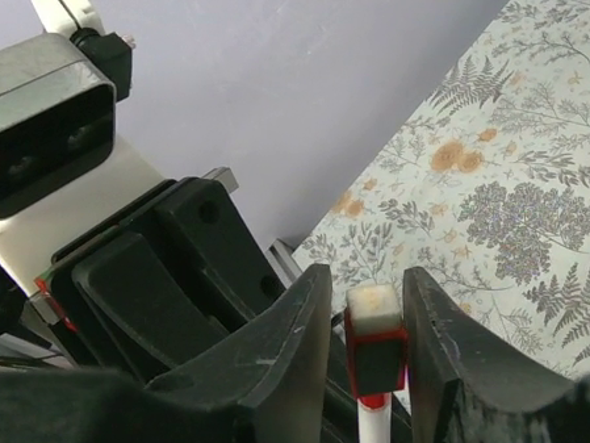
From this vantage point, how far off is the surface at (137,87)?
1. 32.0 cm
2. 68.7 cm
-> 2.
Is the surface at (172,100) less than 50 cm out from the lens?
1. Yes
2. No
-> 2.
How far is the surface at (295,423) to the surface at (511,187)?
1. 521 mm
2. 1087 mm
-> 1.
